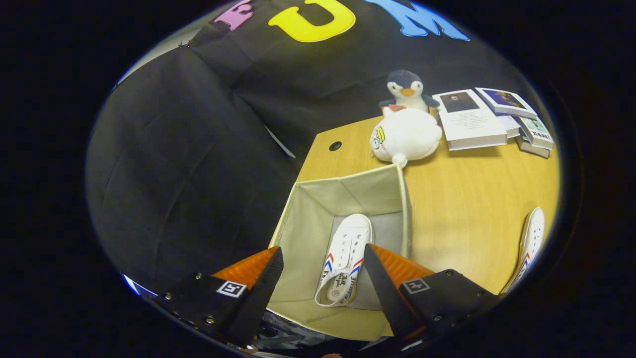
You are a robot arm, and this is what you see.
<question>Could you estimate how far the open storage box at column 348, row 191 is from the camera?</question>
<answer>The open storage box at column 348, row 191 lies at roughly 283 mm from the camera.</answer>
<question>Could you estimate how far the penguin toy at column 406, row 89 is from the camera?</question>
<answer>The penguin toy at column 406, row 89 lies at roughly 313 mm from the camera.</answer>
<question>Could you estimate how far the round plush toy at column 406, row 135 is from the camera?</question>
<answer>The round plush toy at column 406, row 135 lies at roughly 322 mm from the camera.</answer>
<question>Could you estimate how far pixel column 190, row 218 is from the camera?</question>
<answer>Pixel column 190, row 218 lies at roughly 564 mm from the camera.</answer>
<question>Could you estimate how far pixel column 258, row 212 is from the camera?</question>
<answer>Pixel column 258, row 212 lies at roughly 876 mm from the camera.</answer>
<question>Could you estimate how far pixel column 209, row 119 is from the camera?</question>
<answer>Pixel column 209, row 119 lies at roughly 622 mm from the camera.</answer>
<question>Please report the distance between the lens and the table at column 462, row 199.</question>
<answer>The z-distance from the camera to the table at column 462, row 199 is 246 mm.</answer>
